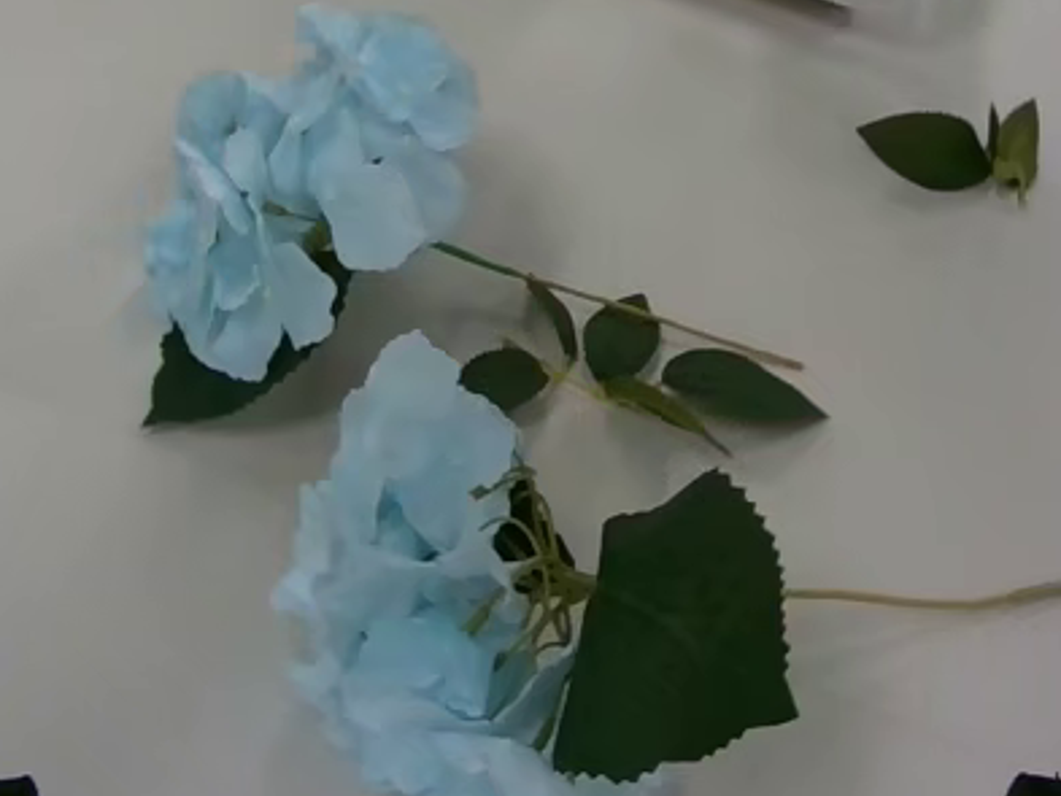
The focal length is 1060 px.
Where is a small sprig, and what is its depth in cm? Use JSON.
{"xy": [930, 152], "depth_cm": 58.9}
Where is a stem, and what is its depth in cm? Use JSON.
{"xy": [776, 360], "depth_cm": 47.7}
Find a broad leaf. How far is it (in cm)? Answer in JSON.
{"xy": [681, 624], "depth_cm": 26.2}
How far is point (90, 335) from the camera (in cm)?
41.9
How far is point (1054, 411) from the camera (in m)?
0.487
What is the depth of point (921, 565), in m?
0.417
